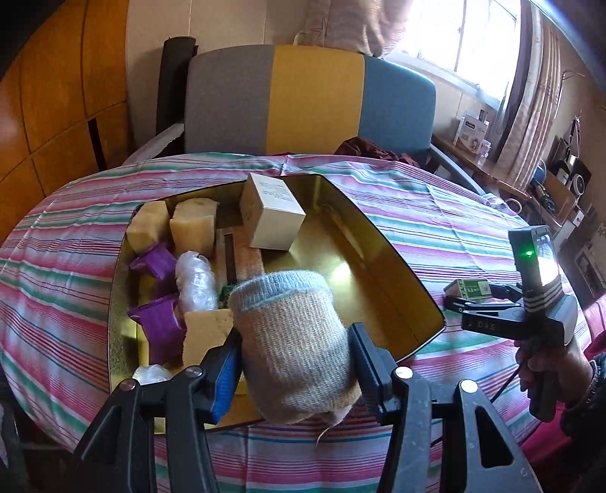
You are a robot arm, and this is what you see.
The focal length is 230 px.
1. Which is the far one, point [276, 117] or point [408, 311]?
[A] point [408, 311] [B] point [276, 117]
B
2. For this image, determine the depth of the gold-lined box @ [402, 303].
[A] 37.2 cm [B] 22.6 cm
B
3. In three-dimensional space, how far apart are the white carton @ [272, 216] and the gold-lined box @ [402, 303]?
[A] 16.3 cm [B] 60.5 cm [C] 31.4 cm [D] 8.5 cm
A
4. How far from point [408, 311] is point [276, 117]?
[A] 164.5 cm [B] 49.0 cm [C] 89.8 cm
C
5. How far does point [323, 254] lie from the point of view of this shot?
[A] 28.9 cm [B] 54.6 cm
A
